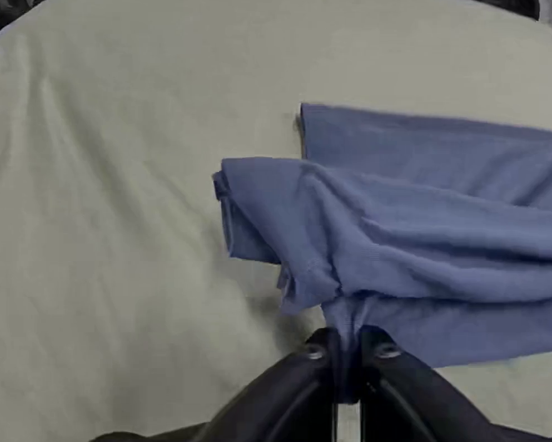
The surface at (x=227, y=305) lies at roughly 17 cm from the camera.
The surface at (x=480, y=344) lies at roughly 14 cm from the camera.
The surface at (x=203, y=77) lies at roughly 29 cm from the camera.
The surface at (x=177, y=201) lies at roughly 21 cm from the camera.
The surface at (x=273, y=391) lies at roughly 7 cm from the camera.
